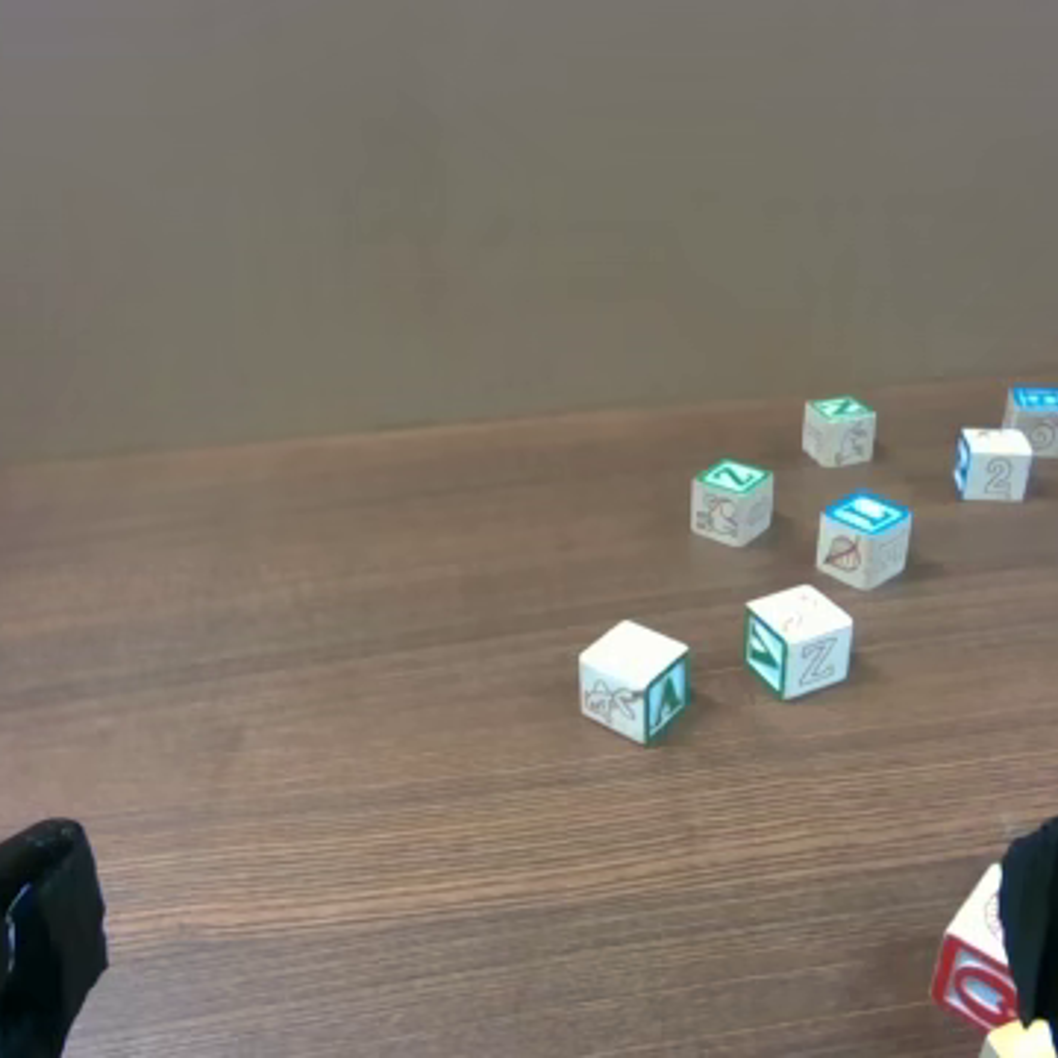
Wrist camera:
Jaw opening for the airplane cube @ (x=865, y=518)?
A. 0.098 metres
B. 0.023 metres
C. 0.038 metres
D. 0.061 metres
C. 0.038 metres

